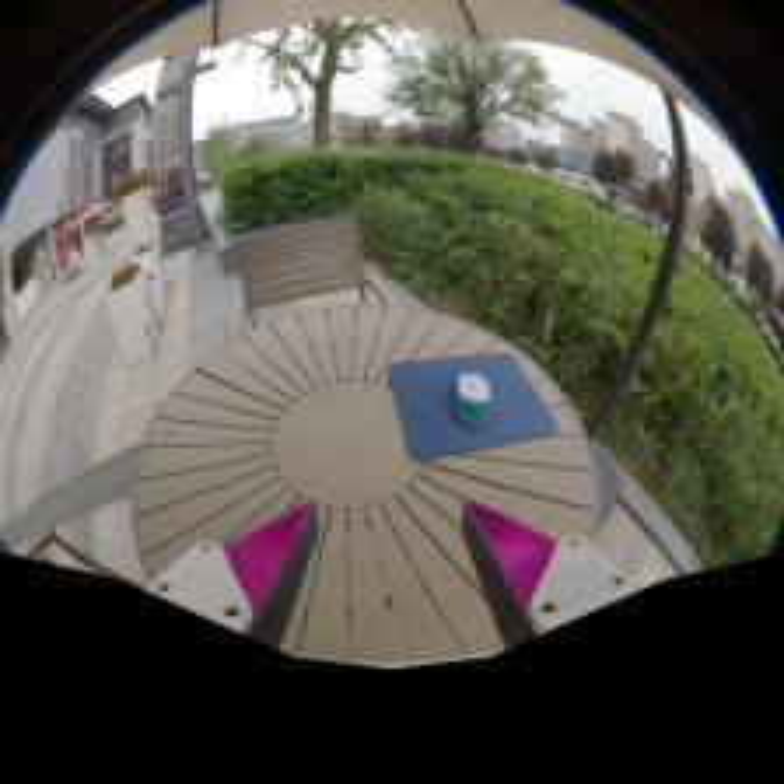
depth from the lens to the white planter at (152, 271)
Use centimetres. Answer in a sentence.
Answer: The distance between the camera and the white planter at (152, 271) comes out to 206.3 cm.
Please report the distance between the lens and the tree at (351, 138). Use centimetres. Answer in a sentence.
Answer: Looking through the camera, the tree at (351, 138) is about 369.3 cm away.
